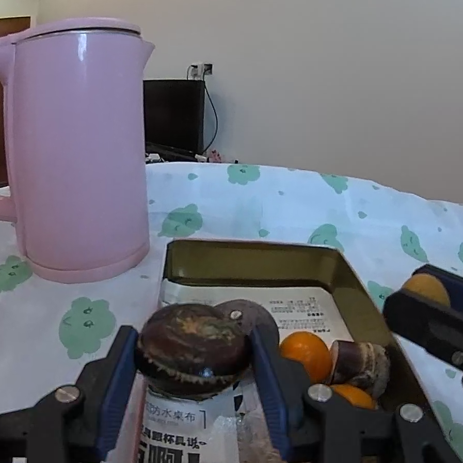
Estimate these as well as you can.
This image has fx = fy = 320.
Prompt: Should a rope on the kettle be pulled leftwards to centre it in the frame?
Response: no

Prompt: To set a sponge in the same half of the image as the kettle, should the robot put it in the right or left half?
Response: left

Prompt: If the dark brown fruit at 192,353 and the kettle were each laid flat in a case, which would need the longer case, the dark brown fruit at 192,353 or the kettle?
Response: the kettle

Prompt: For the sentence 'the dark brown fruit at 192,353 is ___ than the kettle', which word would give a correct statement, smaller or bigger?
Response: smaller

Prompt: If someone viewed this photo upside down, would the kettle look higher than the dark brown fruit at 192,353 to them?
Response: no

Prompt: Judging sizes from this photo as if everything were the same distance away, would you overestimate or underestimate the size of the kettle relative to the dark brown fruit at 192,353?
Response: underestimate

